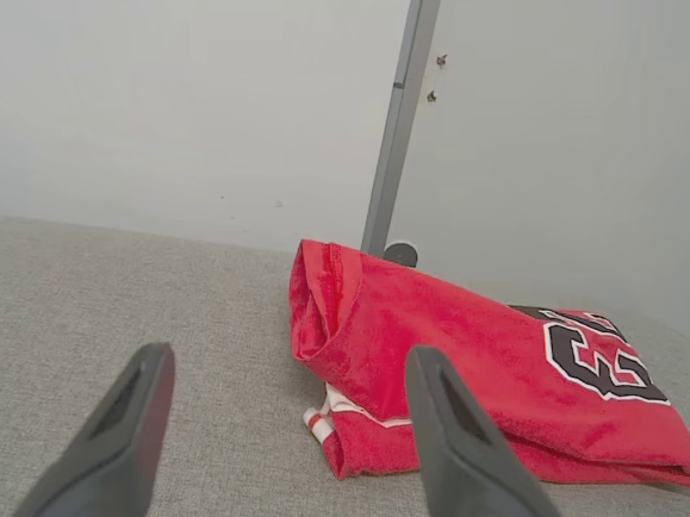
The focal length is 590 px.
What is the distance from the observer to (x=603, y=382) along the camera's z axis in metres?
0.340

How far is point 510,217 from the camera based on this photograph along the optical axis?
766 mm

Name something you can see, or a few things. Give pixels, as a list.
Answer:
- garment [476,368]

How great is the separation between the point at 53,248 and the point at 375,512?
0.910ft

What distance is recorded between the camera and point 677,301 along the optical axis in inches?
33.22

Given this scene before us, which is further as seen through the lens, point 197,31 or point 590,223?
point 590,223

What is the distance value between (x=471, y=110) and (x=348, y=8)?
0.690 feet

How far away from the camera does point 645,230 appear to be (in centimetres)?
78.4

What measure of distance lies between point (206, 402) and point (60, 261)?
0.164 metres

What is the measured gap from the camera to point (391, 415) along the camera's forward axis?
0.287m

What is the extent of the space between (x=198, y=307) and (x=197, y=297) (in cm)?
1.4

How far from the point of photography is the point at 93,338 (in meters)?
0.315

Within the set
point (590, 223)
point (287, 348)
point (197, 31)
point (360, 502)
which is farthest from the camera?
point (590, 223)

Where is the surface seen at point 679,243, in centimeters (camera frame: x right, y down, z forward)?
(42.8, -1.8, 79.8)

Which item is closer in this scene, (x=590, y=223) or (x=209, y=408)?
(x=209, y=408)

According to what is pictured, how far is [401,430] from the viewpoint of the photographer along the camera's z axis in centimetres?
28.2

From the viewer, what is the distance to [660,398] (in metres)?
0.344

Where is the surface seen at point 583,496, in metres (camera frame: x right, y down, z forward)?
(0.117, 0.118, 0.301)
